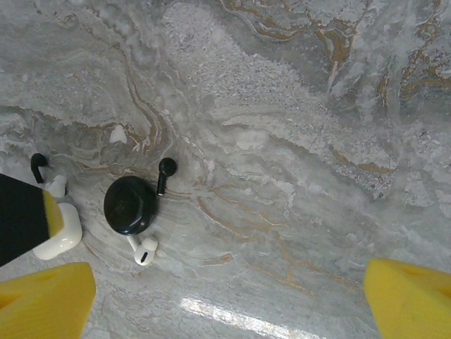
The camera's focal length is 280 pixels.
Straight-line range from the fingertips to the tiny white plastic earbud @ (x=144, y=250): 5.8in.
